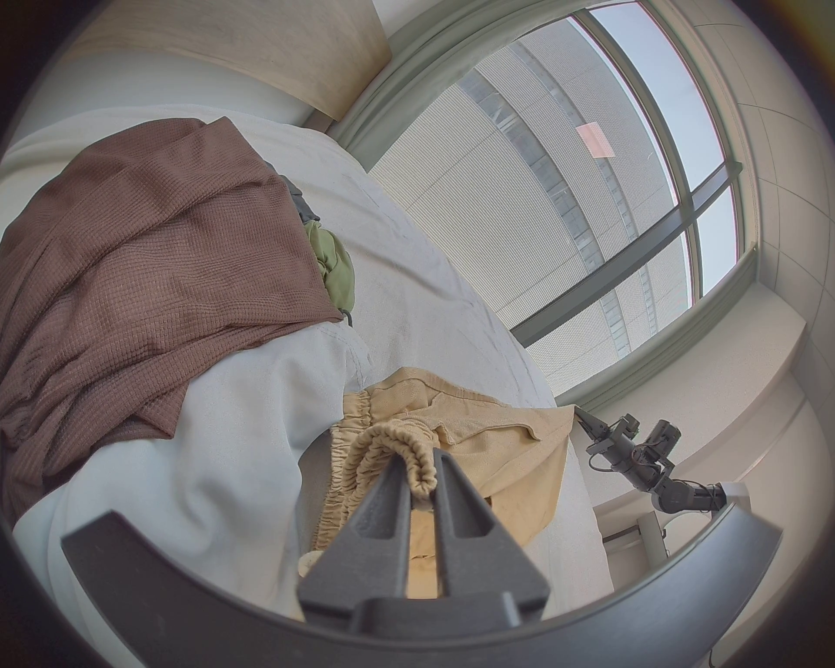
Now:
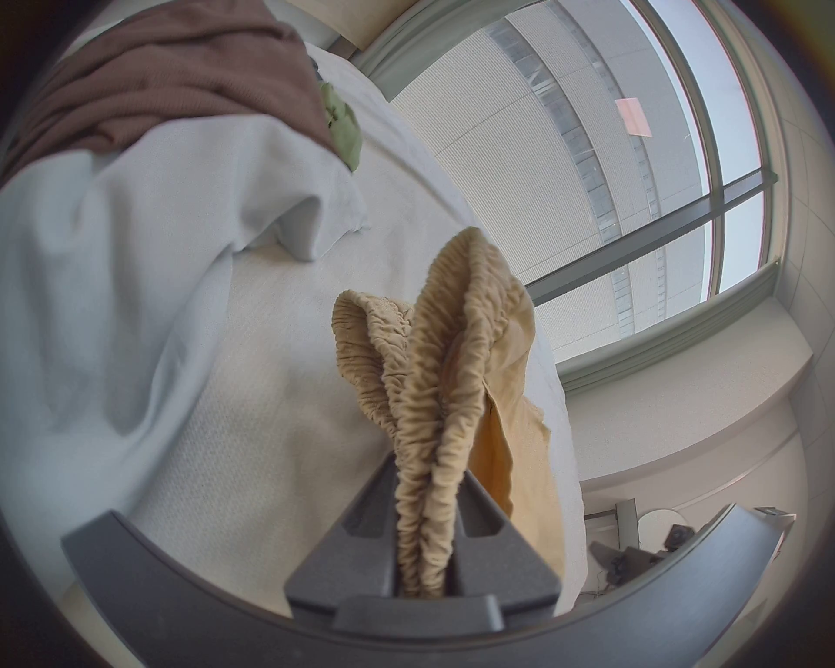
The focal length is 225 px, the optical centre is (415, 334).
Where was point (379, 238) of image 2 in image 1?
[382, 370]
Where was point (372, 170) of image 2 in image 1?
[364, 285]
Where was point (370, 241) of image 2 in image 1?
[375, 379]
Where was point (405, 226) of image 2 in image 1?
[401, 342]
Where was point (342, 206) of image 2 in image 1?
[353, 381]
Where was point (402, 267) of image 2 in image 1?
hidden
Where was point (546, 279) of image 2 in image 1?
[537, 316]
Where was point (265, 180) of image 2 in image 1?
[302, 416]
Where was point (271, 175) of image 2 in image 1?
[305, 411]
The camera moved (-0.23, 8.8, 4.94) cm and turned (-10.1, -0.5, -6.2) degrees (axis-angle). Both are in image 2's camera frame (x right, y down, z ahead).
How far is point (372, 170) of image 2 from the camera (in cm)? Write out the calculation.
Same point in image 1: (364, 285)
Lens distortion: too large to triangulate
Depth: about 26.1 cm
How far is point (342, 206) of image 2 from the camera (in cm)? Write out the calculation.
Same point in image 1: (353, 381)
Lens distortion: too large to triangulate
Depth: about 13.7 cm
